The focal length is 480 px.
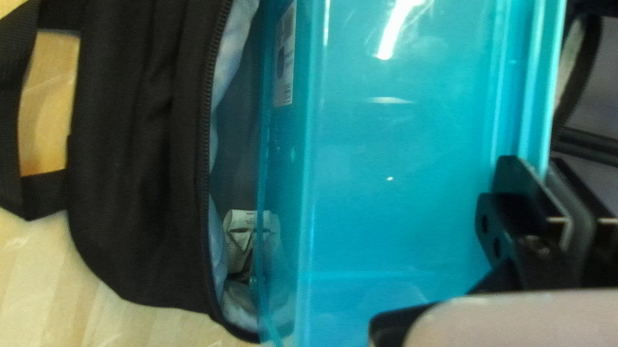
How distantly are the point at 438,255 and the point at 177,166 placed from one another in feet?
0.508

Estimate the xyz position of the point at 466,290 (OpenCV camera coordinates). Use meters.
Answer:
(0.053, 0.040, 0.157)

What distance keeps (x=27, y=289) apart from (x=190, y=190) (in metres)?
0.121

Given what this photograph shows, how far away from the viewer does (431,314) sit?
0.292 feet

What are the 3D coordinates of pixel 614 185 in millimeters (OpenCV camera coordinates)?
(473, 18, 711)

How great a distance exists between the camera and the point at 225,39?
0.240m

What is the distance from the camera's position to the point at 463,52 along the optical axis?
153 millimetres

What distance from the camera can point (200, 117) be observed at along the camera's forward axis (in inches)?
9.47

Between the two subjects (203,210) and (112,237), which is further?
(112,237)

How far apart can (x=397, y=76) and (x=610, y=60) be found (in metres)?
0.715

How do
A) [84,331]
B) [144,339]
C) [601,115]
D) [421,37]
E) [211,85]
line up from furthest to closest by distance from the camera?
1. [601,115]
2. [144,339]
3. [84,331]
4. [211,85]
5. [421,37]

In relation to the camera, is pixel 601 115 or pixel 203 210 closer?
pixel 203 210

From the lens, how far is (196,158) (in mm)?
246

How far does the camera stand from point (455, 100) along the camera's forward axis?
0.506 ft

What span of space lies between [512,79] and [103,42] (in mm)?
201

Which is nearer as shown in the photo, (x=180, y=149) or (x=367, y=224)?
(x=367, y=224)

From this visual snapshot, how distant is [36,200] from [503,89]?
0.247m

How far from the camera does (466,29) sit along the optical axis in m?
0.152

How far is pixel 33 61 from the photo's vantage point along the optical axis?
0.822 feet

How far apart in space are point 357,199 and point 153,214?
0.596 ft

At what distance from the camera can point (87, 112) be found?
26.4cm

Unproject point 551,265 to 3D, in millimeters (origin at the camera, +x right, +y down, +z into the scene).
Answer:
(58, 22, 110)

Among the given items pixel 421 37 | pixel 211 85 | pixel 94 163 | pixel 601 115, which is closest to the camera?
pixel 421 37
